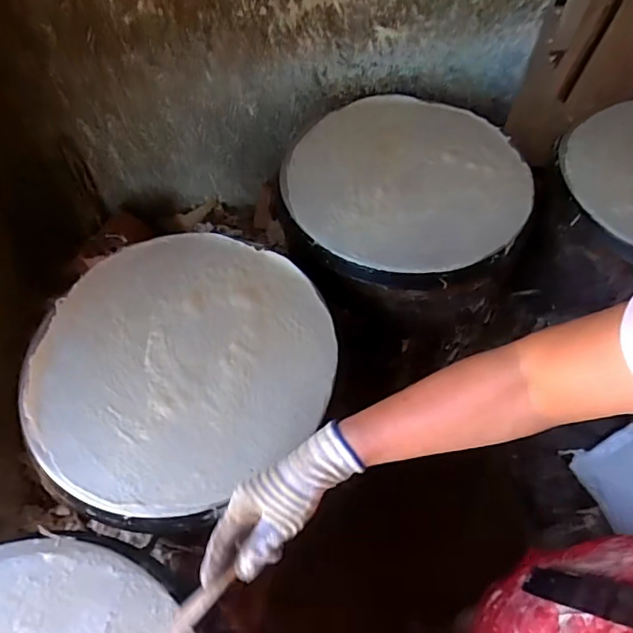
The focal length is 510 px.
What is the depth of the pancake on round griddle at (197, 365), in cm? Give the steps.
Opposite edges: (19, 383), (334, 383)
Actual size ≈ 37.4 cm
Apparent size = 334 - 19 = 315 px
Depth = focal length × actual size / apparent size = 510 × 37.4 / 315 = 60.6 cm
